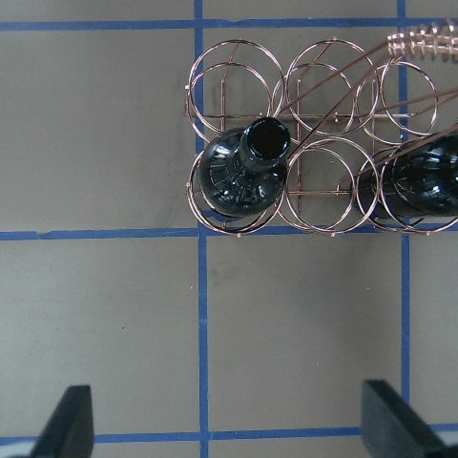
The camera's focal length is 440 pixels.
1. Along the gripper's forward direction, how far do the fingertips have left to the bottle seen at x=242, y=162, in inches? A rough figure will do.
5 in in the pointing direction.
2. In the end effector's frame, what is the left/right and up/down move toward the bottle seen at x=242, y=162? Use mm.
It's 21 mm to the right and 90 mm up.
